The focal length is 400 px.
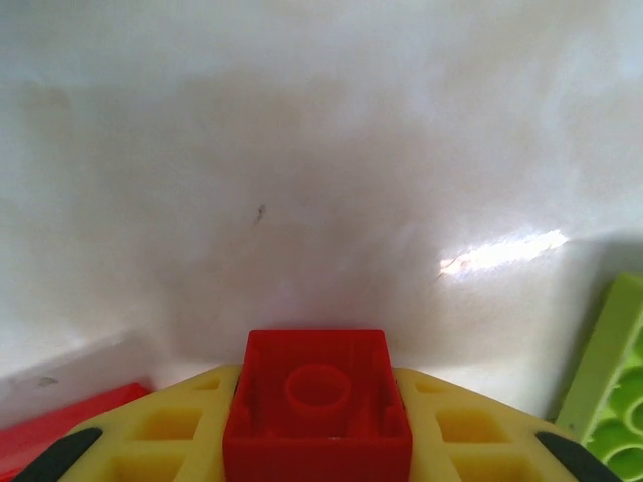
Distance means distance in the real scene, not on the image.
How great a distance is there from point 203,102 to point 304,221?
0.032 meters

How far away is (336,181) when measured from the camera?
8.5cm

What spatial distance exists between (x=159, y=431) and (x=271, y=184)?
2.02 inches

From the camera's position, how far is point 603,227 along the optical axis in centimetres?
8.8

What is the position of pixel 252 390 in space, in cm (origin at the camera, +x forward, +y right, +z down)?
(8.0, -1.3, 2.9)

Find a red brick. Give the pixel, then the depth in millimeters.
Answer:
(317, 402), 80 millimeters

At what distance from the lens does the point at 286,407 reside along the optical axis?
0.077 meters

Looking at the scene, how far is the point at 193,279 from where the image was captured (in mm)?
95

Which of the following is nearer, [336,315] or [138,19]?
[138,19]

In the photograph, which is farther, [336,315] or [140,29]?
[336,315]

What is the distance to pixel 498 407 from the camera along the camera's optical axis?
0.228 ft

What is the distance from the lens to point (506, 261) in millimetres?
91

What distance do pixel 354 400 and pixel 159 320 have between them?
0.171ft

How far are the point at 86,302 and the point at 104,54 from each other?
0.190ft

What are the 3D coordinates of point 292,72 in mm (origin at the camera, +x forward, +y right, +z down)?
(78, -4, -34)

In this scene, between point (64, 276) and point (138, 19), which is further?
point (64, 276)

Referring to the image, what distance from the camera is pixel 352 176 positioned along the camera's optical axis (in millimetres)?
85

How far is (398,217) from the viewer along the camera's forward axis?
0.088 m
